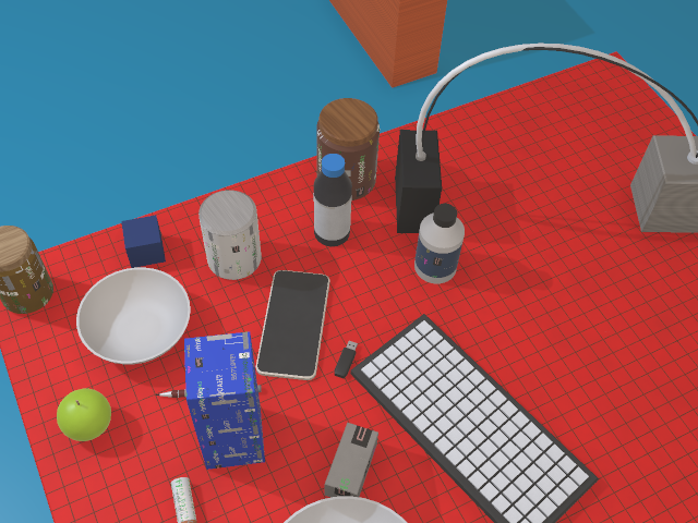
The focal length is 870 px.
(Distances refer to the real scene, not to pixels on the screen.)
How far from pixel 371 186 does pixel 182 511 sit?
531 millimetres

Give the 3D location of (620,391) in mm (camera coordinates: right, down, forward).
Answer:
(347, 167, 1113)

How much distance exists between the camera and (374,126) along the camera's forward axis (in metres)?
1.183

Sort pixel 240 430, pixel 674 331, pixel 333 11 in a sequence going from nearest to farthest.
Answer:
pixel 240 430
pixel 674 331
pixel 333 11

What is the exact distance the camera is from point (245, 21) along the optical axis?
2397mm

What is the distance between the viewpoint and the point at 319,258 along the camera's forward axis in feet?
3.996

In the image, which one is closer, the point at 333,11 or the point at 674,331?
the point at 674,331

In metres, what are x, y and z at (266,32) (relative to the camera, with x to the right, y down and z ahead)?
(-0.223, -0.623, 2.375)

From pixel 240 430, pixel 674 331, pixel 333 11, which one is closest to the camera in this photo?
pixel 240 430

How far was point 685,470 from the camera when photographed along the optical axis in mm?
1055

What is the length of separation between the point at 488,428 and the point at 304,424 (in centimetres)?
22.4

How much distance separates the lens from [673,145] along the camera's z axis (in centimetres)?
120.4

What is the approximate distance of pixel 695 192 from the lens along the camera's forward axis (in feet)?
3.878

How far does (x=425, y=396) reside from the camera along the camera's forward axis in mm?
1087

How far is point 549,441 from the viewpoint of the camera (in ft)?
3.456

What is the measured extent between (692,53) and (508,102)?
123.0cm

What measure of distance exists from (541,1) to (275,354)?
1.733 meters

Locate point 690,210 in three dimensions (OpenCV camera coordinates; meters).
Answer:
(0.480, -0.071, 1.216)

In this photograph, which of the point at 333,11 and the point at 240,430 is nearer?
the point at 240,430

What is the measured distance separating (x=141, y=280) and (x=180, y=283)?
5.5cm

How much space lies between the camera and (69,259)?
120.6 cm

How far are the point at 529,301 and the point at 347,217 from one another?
0.274 m
